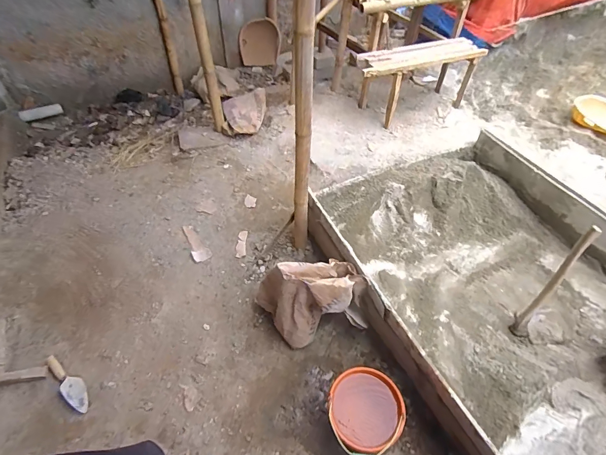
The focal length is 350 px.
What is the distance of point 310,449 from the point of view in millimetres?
1369

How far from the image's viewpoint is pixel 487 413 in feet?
4.304

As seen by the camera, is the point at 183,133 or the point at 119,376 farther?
the point at 183,133

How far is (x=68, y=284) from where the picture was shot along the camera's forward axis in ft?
5.974

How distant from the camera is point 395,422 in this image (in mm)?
1241

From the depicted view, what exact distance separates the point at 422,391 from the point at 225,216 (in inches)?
54.50

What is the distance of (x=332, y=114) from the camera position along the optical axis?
2.568 m

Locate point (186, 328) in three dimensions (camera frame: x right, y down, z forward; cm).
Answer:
(-55.5, 48.2, 166.7)

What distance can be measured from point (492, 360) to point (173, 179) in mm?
2046

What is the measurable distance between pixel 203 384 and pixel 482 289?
1.379m

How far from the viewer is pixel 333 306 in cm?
143.7

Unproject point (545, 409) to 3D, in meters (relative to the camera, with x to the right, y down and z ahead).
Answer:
(0.917, 0.686, 1.325)

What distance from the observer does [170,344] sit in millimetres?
1625

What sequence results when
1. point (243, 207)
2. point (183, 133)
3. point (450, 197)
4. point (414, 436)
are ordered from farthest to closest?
1. point (183, 133)
2. point (243, 207)
3. point (450, 197)
4. point (414, 436)

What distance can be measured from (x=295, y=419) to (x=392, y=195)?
46.55 inches

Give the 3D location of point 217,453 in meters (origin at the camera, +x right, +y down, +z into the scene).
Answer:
(-0.336, 0.887, 1.377)

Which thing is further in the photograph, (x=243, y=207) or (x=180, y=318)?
(x=243, y=207)

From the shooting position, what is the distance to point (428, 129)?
2.547 metres

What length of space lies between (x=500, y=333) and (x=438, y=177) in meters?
0.833

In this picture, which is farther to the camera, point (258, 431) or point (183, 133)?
point (183, 133)

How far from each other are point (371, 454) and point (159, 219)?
161.2 cm

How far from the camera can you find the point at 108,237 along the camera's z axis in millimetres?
1976

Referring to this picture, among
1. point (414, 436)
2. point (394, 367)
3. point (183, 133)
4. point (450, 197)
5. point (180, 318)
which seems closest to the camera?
point (414, 436)
